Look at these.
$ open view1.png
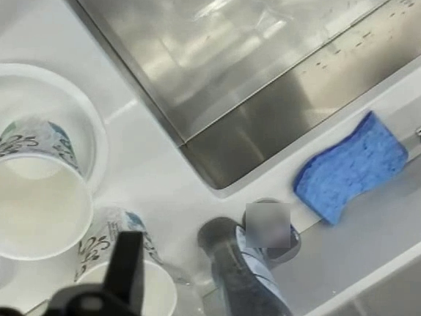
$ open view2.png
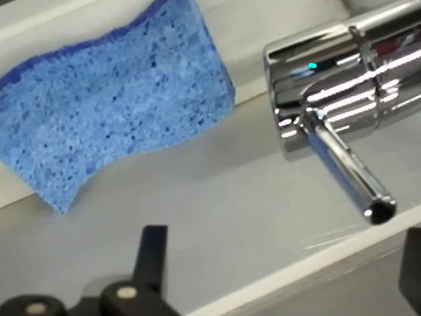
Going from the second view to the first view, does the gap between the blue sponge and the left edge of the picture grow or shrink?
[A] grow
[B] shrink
[A]
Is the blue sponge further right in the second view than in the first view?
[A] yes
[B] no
[B]
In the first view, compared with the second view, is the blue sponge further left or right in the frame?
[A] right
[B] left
[A]
